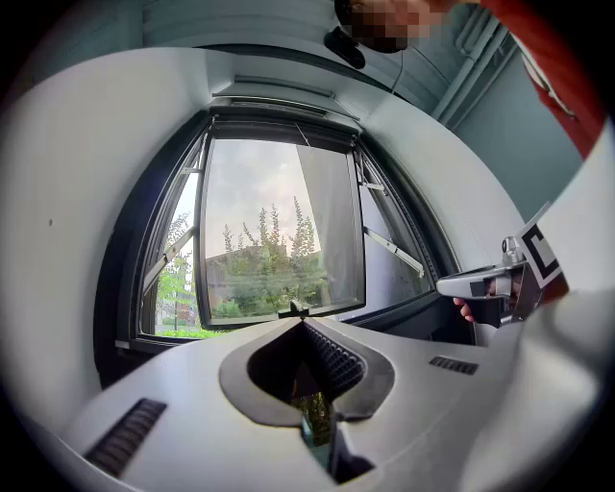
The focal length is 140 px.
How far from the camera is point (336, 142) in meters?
0.622

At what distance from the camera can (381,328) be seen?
0.709ft

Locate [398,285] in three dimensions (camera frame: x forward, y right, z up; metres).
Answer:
(0.545, 0.389, -0.171)

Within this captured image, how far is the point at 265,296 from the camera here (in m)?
0.524

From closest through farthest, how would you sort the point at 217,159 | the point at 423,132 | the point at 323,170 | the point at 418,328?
the point at 418,328 → the point at 423,132 → the point at 217,159 → the point at 323,170

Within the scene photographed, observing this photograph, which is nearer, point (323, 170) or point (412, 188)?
point (412, 188)

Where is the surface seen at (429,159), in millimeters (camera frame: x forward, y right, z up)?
(361, 414, 291)

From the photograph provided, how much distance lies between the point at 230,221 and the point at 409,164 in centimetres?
70.6

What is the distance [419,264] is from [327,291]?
0.368m

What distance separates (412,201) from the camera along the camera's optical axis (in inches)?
16.49

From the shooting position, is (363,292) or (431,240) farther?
(363,292)

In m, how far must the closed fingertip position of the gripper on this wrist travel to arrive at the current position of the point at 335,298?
0.550

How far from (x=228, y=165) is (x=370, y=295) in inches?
33.73

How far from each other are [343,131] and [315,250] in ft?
1.920

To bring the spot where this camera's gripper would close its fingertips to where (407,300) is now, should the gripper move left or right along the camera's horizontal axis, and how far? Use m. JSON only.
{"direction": "right", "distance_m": 0.211}

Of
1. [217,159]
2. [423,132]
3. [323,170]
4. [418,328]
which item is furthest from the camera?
[323,170]

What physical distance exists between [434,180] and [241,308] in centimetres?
81.0

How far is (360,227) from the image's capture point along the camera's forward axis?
0.633 metres

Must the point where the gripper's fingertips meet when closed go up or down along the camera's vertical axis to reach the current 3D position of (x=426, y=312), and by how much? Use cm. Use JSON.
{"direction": "down", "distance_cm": 10.5}

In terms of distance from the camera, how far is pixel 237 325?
458mm

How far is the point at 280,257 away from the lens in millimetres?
551

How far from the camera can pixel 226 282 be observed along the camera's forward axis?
48.4 cm

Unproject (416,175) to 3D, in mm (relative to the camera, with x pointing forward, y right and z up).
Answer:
(422, 398, 253)

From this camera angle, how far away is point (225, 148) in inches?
19.73

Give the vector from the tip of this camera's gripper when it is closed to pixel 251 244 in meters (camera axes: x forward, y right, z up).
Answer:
(0.410, -0.210, 0.056)

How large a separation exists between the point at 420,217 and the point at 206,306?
793mm
